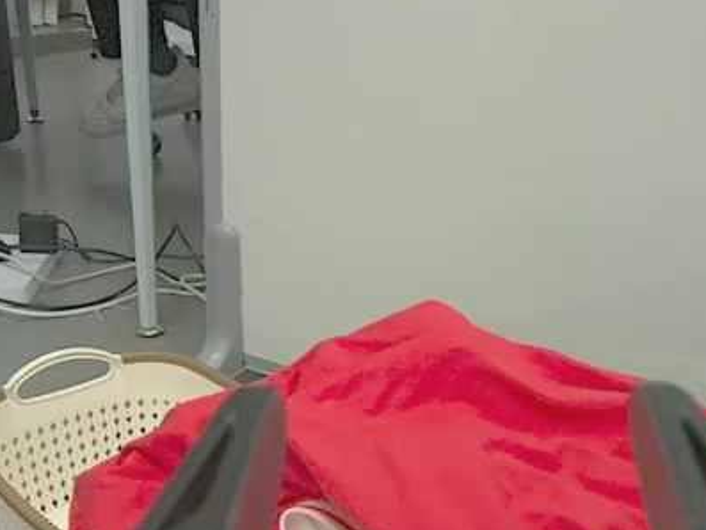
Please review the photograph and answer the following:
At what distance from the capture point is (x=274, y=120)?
99.2cm

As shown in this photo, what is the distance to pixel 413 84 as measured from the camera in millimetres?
895

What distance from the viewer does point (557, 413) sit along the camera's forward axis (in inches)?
14.45

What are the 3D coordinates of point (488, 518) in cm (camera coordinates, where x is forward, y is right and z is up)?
(28.1, 4.4, -8.4)

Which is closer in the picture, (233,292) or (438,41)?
(438,41)

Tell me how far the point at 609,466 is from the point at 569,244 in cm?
53.5

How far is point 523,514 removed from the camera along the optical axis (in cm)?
30.3

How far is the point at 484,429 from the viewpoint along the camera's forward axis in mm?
349

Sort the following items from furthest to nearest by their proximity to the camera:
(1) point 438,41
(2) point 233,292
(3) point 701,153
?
(2) point 233,292 → (1) point 438,41 → (3) point 701,153

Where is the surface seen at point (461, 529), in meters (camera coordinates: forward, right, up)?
(0.272, 0.034, -0.085)

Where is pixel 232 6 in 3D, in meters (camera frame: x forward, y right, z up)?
(0.978, -0.123, 0.269)

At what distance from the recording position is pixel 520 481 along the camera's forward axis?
318 millimetres

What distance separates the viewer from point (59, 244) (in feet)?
5.314

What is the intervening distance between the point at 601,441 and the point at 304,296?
0.704m

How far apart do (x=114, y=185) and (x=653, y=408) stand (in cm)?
196.3

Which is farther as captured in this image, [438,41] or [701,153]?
[438,41]

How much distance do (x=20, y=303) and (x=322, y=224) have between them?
667 millimetres

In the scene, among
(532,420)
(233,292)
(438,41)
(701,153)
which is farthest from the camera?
(233,292)

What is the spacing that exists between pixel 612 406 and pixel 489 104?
1.754ft

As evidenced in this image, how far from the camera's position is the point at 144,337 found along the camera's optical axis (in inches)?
53.95

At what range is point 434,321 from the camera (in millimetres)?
397

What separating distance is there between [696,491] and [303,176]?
0.927 m
